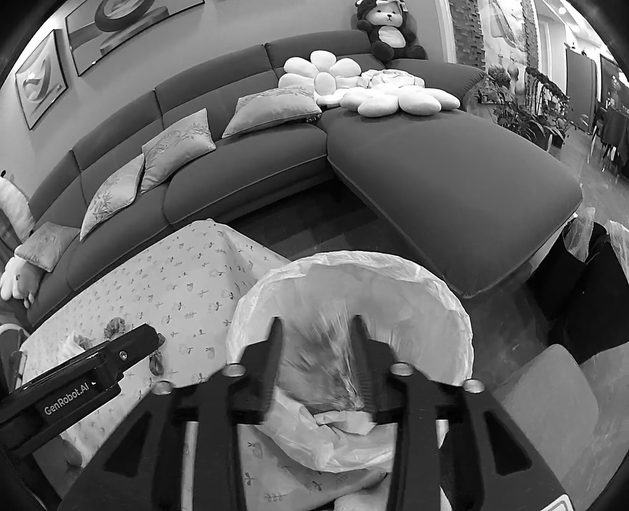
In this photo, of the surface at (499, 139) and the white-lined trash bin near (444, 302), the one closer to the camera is the white-lined trash bin near (444, 302).
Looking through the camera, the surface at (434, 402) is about 61 millimetres away.
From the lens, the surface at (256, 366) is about 85 millimetres away.
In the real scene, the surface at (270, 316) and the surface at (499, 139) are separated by 861 millimetres, point to point.
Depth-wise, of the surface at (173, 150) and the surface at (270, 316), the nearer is the surface at (270, 316).
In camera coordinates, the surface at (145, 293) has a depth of 383 millimetres.
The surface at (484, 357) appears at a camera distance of 557 millimetres.
